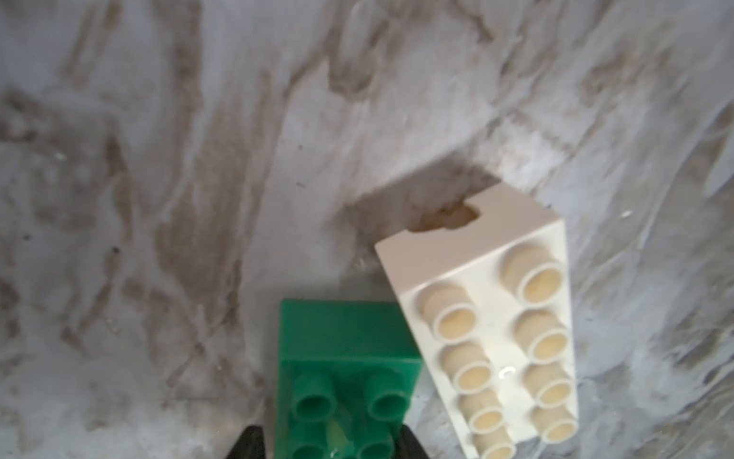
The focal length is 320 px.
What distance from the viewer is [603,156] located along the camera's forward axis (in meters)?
0.08

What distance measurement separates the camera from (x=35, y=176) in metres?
0.06

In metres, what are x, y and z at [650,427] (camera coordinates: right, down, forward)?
(0.116, 0.077, 0.141)

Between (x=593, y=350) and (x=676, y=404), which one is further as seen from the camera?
(x=676, y=404)

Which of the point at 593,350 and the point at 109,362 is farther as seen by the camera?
the point at 593,350

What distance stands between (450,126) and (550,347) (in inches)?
1.93

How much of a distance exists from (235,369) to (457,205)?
72 mm

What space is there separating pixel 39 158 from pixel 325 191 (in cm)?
5.5

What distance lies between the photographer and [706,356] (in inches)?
4.89

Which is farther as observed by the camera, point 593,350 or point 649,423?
point 649,423

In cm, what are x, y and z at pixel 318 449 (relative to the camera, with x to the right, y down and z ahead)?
(-1.2, 5.1, 7.4)

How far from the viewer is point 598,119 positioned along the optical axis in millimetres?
76

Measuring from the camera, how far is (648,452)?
15.1cm

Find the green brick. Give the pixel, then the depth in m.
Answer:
(337, 358), 0.066 m

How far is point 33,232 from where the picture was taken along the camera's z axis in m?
0.06

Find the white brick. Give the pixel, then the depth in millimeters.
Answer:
(494, 339), 71 millimeters

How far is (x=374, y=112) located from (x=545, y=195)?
4.6cm

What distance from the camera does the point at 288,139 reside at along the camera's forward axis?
64 millimetres

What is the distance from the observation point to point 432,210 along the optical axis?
0.253ft
